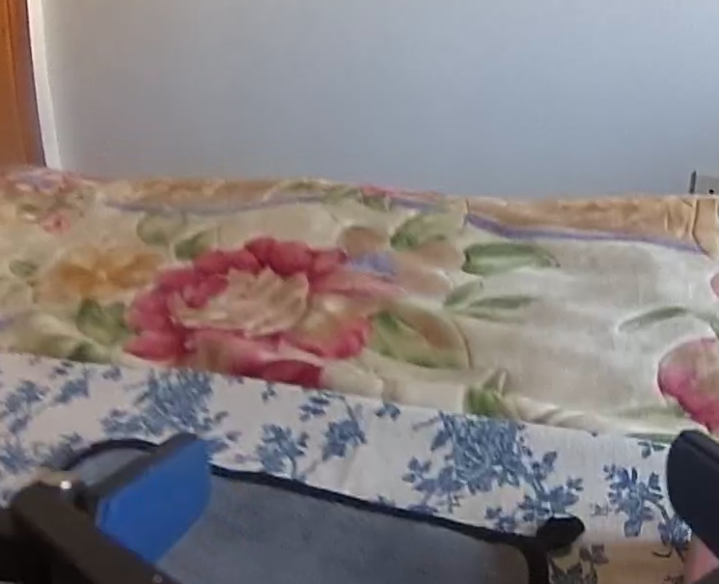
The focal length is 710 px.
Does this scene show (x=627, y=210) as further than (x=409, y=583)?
Yes

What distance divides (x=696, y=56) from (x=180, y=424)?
1.338 meters

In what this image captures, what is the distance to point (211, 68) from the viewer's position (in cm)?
173.9

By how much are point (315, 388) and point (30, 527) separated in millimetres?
459

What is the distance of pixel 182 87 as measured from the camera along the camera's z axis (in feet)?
5.876

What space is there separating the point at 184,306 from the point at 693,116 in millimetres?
1205

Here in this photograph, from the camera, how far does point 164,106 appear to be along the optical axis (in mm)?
1832

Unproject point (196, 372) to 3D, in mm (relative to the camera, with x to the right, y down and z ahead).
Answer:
(-126, 61, 538)

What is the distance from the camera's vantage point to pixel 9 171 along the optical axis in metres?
1.039

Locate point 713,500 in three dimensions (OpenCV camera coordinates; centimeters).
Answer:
(5.8, 3.5, 10.5)

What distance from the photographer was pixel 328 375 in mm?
546

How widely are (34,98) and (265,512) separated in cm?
186.9

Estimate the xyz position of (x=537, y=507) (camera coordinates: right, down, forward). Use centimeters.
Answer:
(10.2, 12.7, 39.6)

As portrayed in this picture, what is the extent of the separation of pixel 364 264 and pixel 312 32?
3.434 ft

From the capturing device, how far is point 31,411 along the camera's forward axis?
0.507 meters

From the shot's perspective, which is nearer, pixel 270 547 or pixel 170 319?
pixel 270 547

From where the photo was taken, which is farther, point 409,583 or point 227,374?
point 227,374

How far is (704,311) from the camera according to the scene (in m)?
0.612

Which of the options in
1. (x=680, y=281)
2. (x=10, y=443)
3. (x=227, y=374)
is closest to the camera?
(x=10, y=443)

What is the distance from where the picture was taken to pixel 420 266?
2.437 feet

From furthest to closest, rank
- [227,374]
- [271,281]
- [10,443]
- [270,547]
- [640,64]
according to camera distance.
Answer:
[640,64]
[271,281]
[227,374]
[10,443]
[270,547]

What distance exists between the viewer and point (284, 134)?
1.752 meters

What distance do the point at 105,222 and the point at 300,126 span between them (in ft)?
2.980
